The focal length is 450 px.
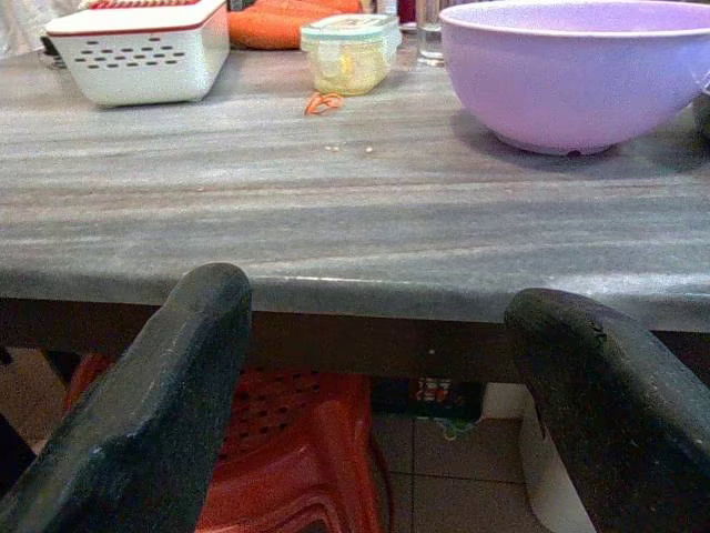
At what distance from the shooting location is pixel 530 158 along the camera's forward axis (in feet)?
0.808

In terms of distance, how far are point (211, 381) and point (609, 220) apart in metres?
0.180

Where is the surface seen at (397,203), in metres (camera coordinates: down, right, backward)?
(-0.028, 0.018, -0.210)

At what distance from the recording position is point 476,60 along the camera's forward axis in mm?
228

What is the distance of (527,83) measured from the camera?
0.708ft

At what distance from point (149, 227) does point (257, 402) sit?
0.889 feet

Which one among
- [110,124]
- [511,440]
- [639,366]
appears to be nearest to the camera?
[639,366]

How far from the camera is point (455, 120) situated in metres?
0.300

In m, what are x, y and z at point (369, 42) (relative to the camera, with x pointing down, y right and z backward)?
(-0.164, 0.009, -0.332)

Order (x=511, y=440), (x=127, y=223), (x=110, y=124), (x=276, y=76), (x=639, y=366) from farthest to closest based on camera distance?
(x=511, y=440), (x=276, y=76), (x=110, y=124), (x=127, y=223), (x=639, y=366)

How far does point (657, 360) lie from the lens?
0.066m

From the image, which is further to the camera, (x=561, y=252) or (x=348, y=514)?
(x=348, y=514)

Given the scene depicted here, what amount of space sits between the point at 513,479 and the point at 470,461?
0.081 meters

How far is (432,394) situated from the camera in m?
0.938

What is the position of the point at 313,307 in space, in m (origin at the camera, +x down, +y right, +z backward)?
(0.016, -0.017, -0.173)

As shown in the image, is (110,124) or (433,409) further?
(433,409)

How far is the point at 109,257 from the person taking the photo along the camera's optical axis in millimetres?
186

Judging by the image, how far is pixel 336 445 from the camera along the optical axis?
41.8cm

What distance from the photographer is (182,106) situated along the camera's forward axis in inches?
13.90

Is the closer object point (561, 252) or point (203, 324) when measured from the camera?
point (203, 324)

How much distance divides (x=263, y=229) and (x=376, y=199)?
0.181 ft

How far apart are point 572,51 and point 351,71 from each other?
0.625ft

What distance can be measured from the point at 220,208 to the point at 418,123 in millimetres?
151
